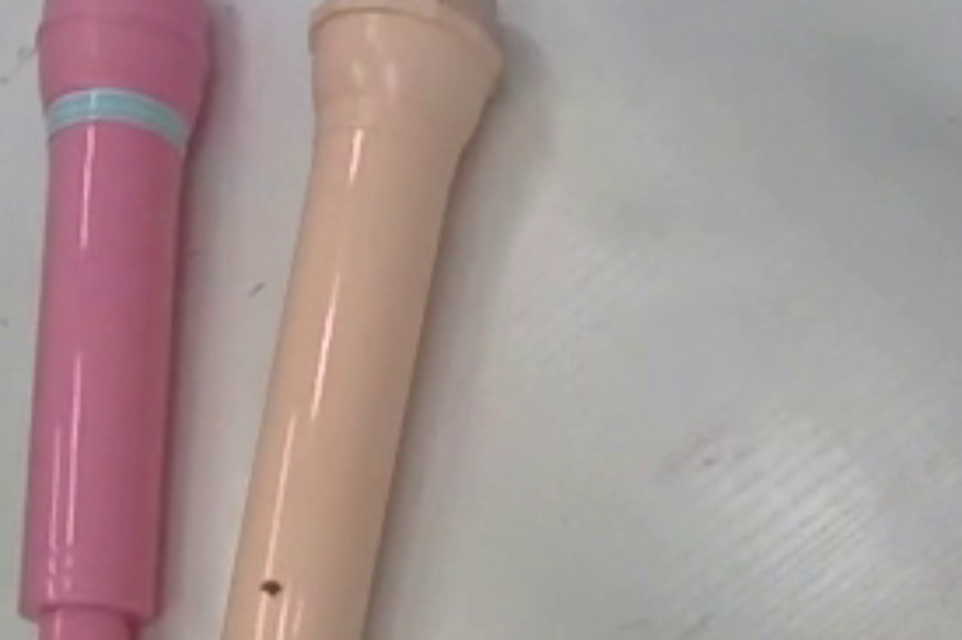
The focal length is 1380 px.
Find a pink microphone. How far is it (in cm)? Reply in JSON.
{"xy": [124, 19], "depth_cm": 37.0}
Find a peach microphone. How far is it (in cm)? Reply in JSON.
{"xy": [404, 33], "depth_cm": 33.7}
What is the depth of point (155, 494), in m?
0.35
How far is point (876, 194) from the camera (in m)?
0.34
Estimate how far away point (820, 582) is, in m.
0.31
